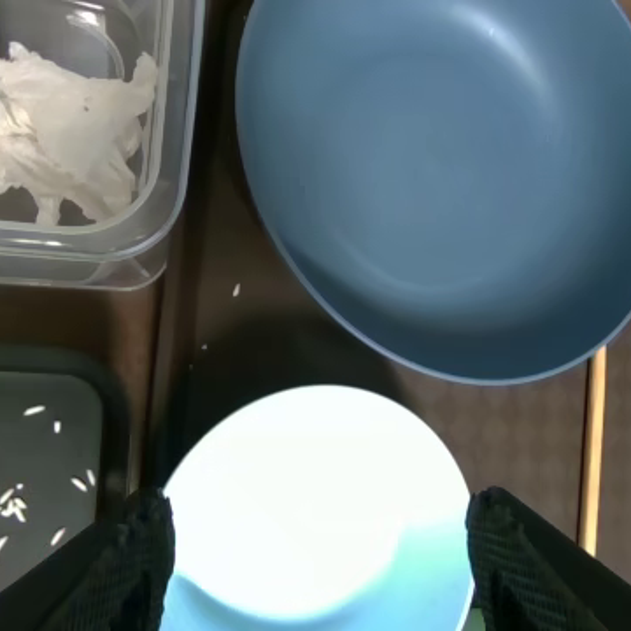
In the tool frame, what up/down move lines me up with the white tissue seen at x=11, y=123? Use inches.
1.9 inches up
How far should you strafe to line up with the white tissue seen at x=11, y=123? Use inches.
3.8 inches to the left
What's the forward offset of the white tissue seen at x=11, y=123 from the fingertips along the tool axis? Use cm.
11.4 centimeters
